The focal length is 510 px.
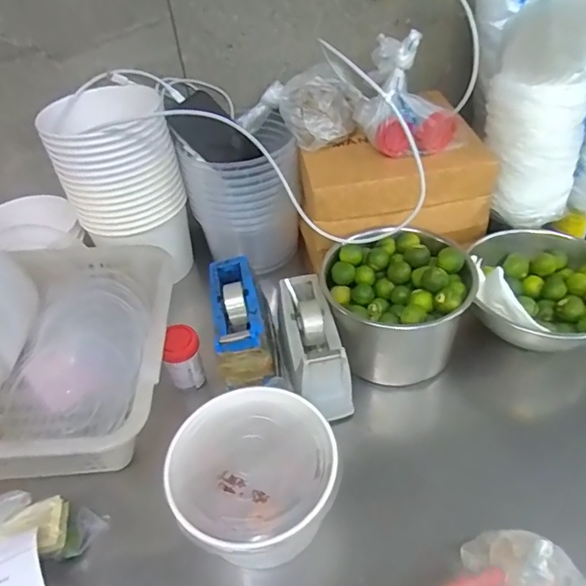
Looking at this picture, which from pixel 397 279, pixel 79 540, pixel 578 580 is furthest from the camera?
pixel 397 279

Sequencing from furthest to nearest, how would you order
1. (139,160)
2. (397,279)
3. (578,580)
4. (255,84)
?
(255,84) → (139,160) → (397,279) → (578,580)

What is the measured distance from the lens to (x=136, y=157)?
1.892 feet

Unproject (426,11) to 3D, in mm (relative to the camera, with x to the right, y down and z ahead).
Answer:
(172, -364, 652)

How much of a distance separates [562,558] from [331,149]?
1.494 ft

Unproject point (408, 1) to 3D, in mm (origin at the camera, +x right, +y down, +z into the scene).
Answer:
(146, -369, 639)

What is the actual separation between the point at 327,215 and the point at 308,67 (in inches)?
9.20

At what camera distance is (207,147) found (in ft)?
2.638

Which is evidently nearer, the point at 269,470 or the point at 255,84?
the point at 269,470

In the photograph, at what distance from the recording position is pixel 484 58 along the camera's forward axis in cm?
59.6

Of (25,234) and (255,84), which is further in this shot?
(255,84)

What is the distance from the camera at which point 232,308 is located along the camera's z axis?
52.8cm

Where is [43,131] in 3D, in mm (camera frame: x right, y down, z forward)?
(-283, -184, 573)

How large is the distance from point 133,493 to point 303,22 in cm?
58.1

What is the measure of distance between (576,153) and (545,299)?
0.160m

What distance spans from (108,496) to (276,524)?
0.718ft

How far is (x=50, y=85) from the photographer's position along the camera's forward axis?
0.594 metres

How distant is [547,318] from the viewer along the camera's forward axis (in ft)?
1.757

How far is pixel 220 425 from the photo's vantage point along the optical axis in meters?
0.427

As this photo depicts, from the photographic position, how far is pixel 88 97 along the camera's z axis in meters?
0.597

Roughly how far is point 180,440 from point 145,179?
1.064ft

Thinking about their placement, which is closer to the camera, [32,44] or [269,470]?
[269,470]

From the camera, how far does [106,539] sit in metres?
0.493
